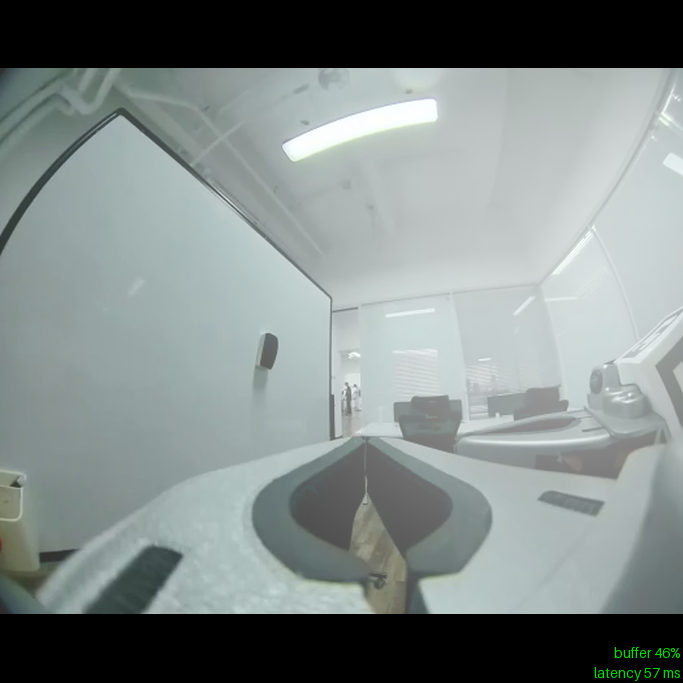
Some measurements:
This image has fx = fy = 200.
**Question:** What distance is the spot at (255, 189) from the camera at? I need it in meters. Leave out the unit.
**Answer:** 2.03

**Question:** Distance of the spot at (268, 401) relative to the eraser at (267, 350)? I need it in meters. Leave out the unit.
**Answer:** 0.17

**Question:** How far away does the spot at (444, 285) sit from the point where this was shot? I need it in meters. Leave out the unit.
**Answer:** 2.34

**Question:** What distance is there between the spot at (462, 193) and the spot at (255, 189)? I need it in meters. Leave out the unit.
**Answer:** 2.69

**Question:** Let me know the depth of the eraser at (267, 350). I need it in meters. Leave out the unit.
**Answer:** 0.60

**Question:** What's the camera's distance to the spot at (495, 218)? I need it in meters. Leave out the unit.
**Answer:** 2.17

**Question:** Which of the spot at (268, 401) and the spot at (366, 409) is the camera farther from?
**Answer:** spot at (366, 409)

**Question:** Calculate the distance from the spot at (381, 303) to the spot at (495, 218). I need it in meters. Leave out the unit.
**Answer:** 2.27

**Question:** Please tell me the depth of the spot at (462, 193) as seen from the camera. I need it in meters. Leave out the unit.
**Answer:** 1.99

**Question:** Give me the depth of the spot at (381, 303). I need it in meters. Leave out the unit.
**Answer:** 2.65

